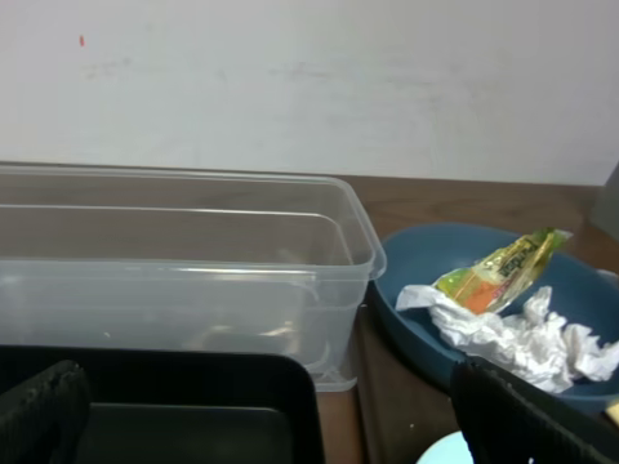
Horizontal and vertical move so the jaws point at the black tray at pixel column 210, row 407?
A) right by 1.4 in, down by 5.9 in B) left by 1.4 in, down by 5.9 in C) right by 1.4 in, up by 5.9 in D) left by 1.4 in, up by 5.9 in
B
State the distance between the gripper fingertips and the white tissue.
A) 10.5 in B) 5.6 in C) 2.9 in
A
Distance from the jaw tips to the black tray along the approach axis?
A) 4.8 in B) 1.8 in C) 1.1 in D) 2.9 in
A
